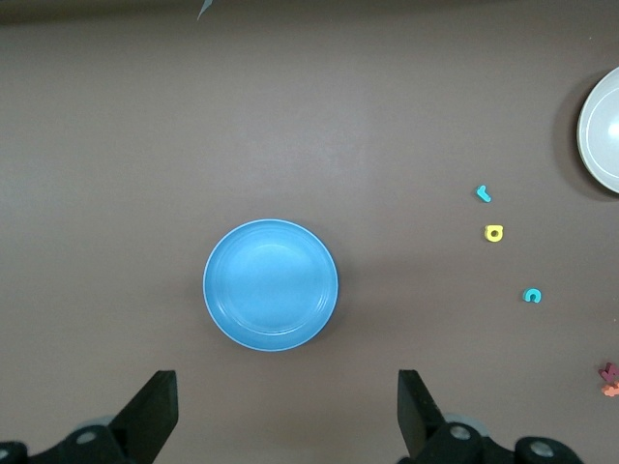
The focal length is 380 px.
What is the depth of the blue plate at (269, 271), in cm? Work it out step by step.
Actual span ≈ 19.8 cm
Opposite edges: (203, 285), (337, 285)
Apparent span = 337 − 203 = 134 px
Distance from the camera = focal length × actual span / apparent span = 380 × 19.8 / 134 = 56.1 cm
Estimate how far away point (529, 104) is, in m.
0.56
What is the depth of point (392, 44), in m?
0.55
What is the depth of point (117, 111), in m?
0.55
